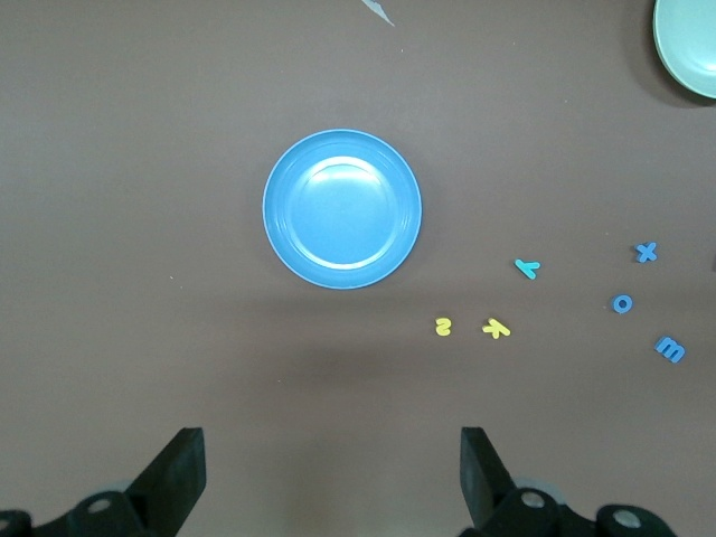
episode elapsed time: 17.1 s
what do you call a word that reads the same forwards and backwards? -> It's called a palindrome.
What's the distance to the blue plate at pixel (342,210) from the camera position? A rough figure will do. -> 556 millimetres.
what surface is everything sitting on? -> a plain grey-brown surface
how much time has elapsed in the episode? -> 17.1 s
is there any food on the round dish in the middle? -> no, it's empty
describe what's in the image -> A blue plate sits on a flat grey-brown surface with small colorful letter-shaped pieces to its right, part of a pale green dish in the top right corner, and two black gripper fingers at the bottom.
